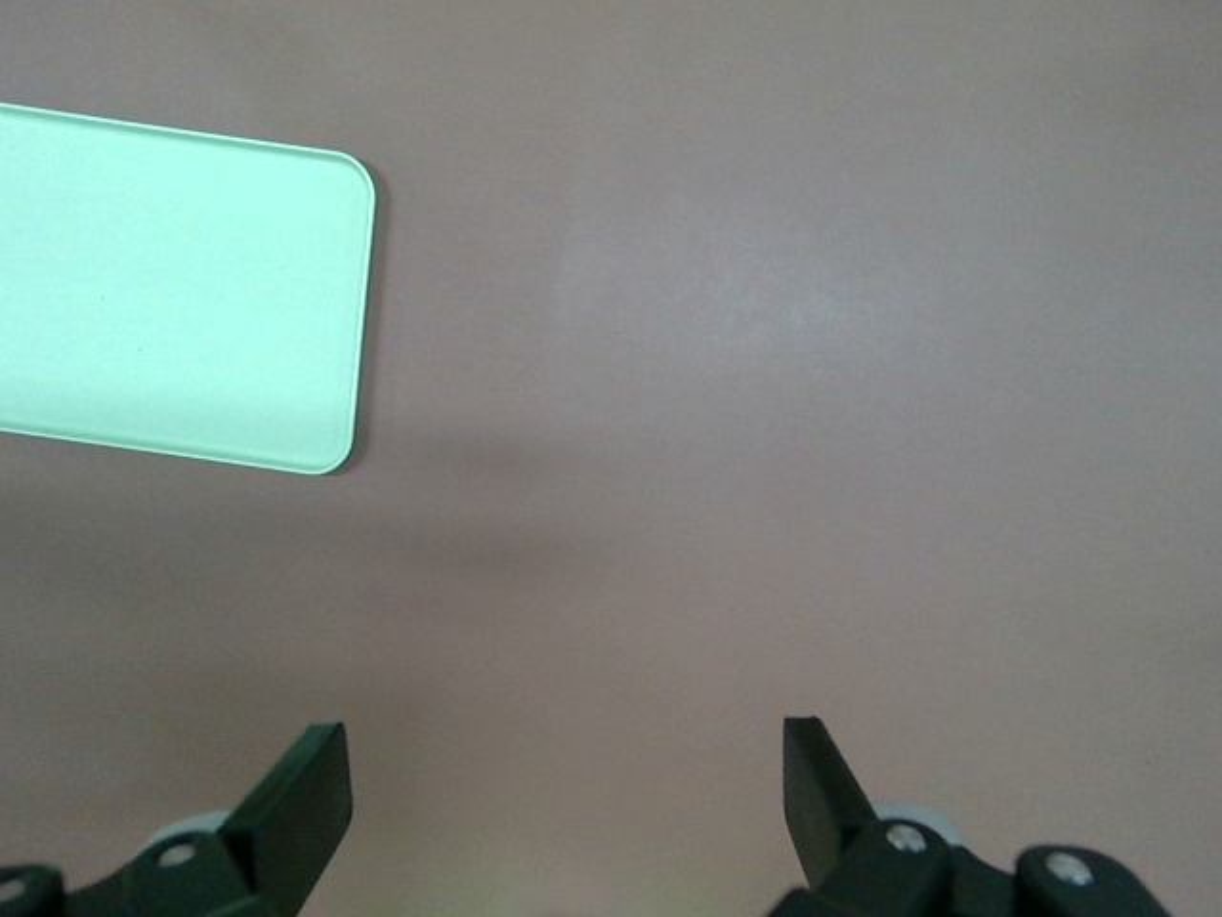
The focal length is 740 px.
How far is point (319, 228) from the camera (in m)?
0.607
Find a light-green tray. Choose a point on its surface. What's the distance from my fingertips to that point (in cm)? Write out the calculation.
Where the fingertips would meet: at (567, 730), depth ≈ 16.4 cm
Light-green tray: at (184, 268), depth ≈ 61.3 cm
Forward = object depth - fingertip depth = 61.3 - 16.4 = 44.9 cm
Right of the fingertips ≈ -35.0 cm
Down from the fingertips ≈ -22.1 cm
Distance = √(forward² + right² + down²) = √(44.9² + (-35.0)² + (-22.1)²) = 61.1 cm
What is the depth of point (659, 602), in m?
0.649
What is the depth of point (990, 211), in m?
0.596
